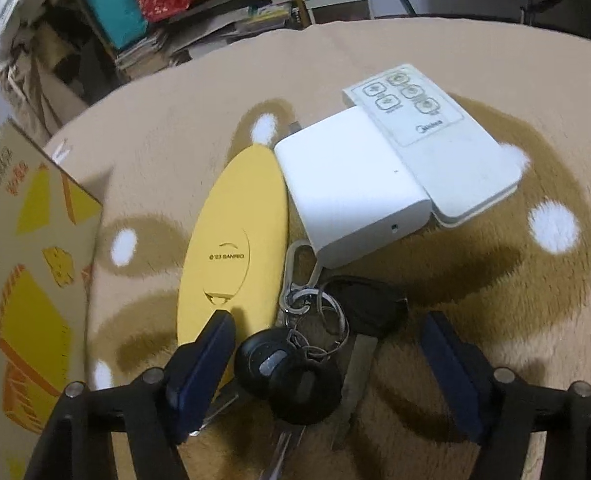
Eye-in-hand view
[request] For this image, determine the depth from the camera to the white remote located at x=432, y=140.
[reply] 12.9cm
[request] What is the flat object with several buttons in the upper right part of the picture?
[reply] A white remote control
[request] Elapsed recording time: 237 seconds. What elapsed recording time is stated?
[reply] The stated elapsed recording time is 237 seconds.
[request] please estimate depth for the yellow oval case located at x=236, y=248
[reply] 14.4cm
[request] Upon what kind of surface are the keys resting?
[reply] The keys are resting on a soft, patterned fabric.
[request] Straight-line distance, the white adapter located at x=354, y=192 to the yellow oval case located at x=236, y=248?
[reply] 6.3cm
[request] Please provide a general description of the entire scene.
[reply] Several small items, including a bunch of keys, a yellow oval object, a white block-shaped device and a white remote control, lie together on a tan and brown patterned fabric. The dark jaws of a gripper extend into the lower part of the view, and a patterned yellow and cream box stands at the left edge. Assorted clutter is visible in the background.
